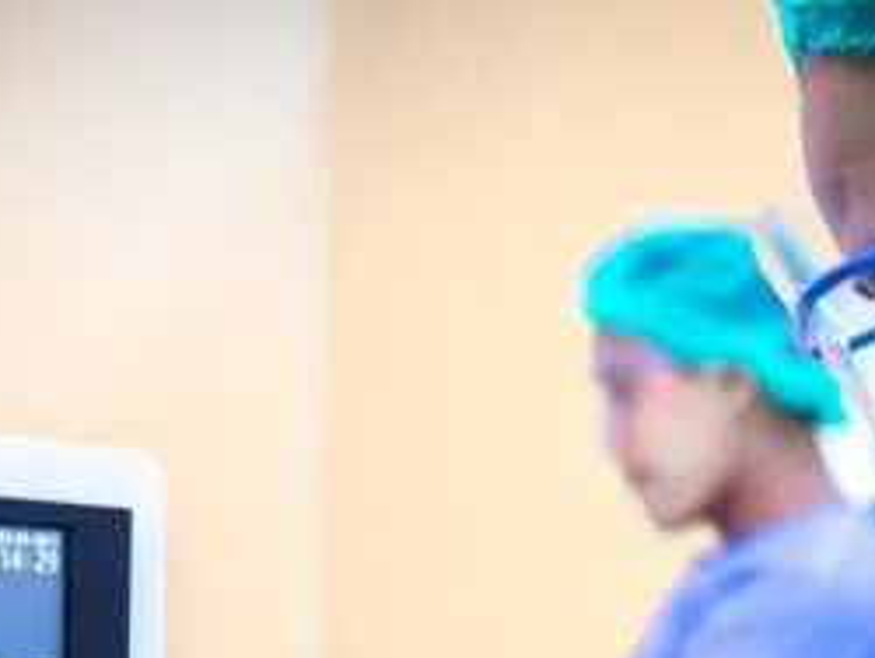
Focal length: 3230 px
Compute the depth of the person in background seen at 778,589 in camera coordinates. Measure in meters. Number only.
2.41
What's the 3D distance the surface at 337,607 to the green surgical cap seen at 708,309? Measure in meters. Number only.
0.56
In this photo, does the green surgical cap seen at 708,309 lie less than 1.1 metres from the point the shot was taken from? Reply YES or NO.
NO
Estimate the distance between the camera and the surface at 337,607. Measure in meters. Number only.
2.94
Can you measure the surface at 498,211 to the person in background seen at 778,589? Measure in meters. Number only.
0.61
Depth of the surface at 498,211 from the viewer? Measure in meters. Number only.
2.88
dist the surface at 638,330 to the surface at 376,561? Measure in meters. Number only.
0.45
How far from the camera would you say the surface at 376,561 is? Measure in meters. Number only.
2.93
